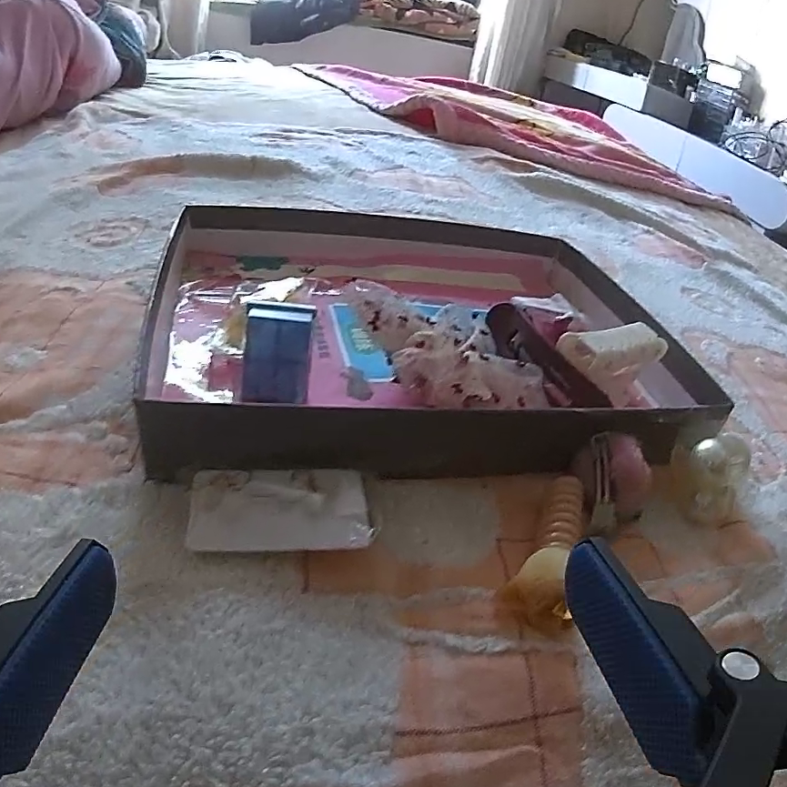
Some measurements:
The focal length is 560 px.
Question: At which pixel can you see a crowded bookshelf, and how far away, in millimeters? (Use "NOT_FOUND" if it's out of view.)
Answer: NOT_FOUND

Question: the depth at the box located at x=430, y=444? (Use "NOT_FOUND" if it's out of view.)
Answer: 223 millimetres

